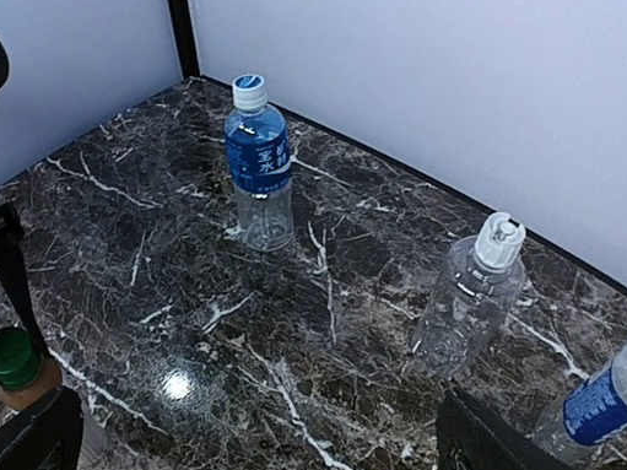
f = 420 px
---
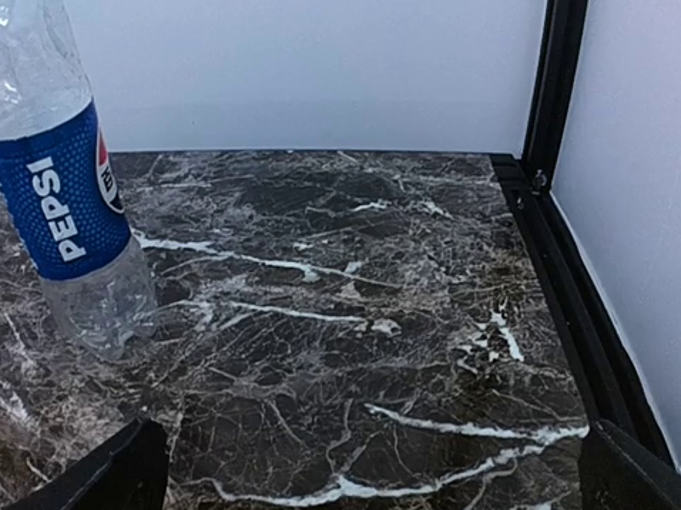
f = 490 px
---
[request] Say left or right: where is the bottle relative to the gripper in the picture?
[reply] left
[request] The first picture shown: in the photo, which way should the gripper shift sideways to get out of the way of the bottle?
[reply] left
